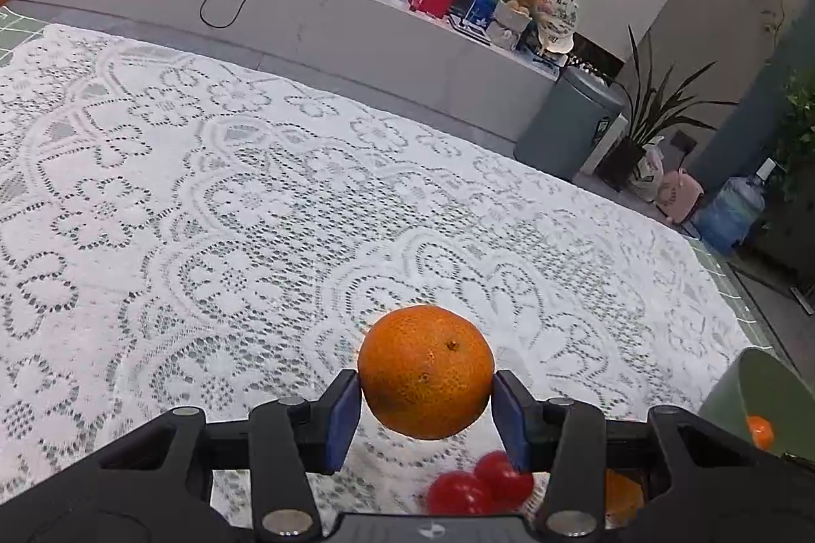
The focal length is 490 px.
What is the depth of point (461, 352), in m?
0.146
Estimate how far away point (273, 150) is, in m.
0.362
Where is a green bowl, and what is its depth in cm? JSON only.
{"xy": [758, 385], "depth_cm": 33.7}
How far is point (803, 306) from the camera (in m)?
2.642
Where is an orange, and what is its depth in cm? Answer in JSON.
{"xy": [423, 361], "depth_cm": 14.2}
